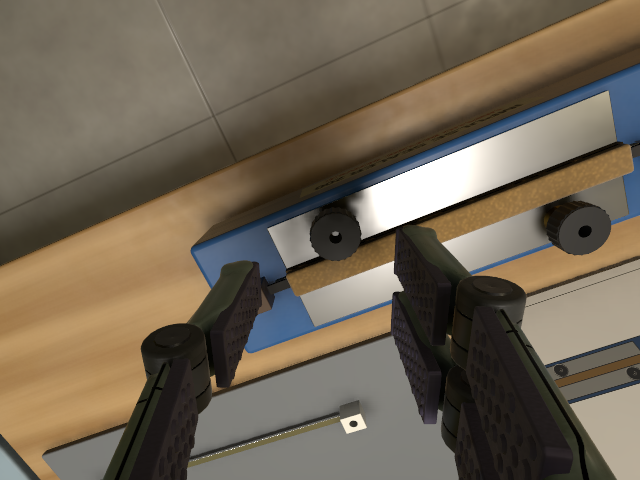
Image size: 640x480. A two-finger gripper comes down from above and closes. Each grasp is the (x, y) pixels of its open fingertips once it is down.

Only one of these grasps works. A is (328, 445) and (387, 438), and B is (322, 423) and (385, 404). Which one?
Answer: B

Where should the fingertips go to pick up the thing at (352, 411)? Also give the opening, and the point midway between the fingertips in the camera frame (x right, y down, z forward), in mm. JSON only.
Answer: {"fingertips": [[330, 419], [375, 405]], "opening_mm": 41, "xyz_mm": [28, 147, 324]}

